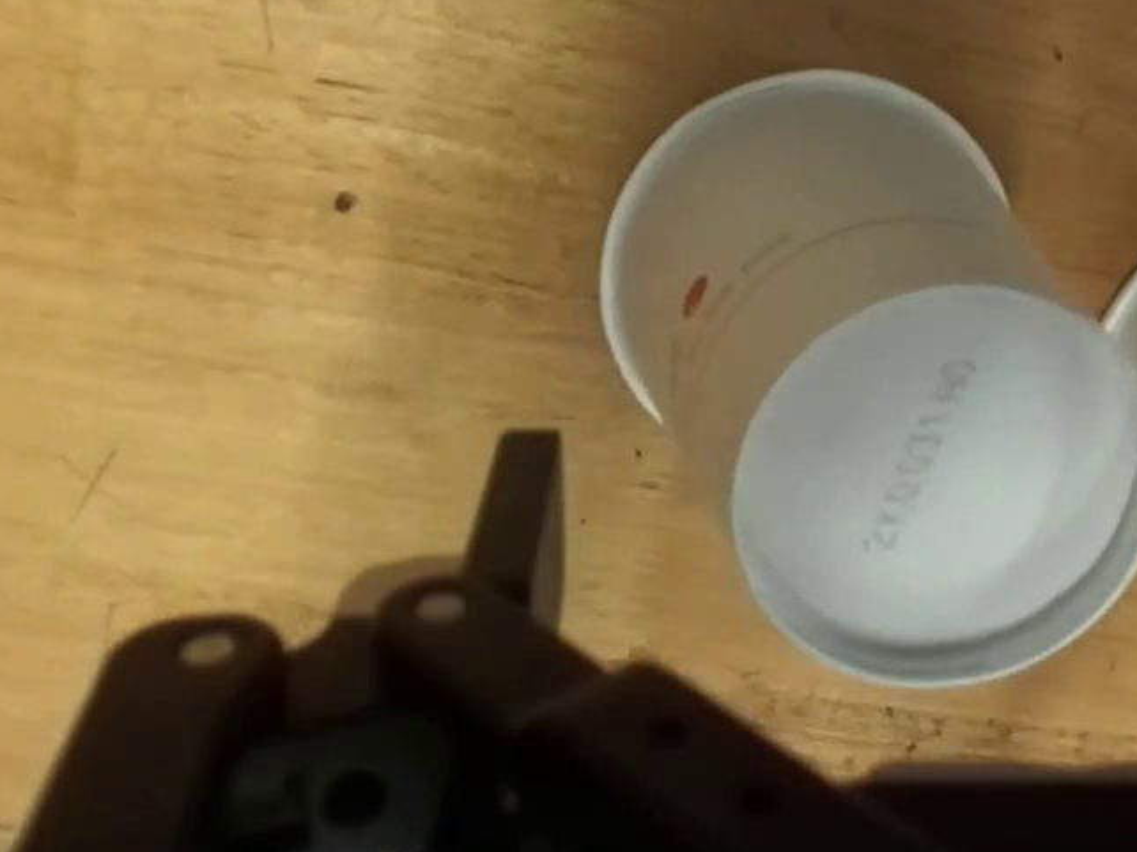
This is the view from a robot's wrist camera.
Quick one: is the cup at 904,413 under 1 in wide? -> No.
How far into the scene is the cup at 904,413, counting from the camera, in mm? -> Approx. 179 mm.
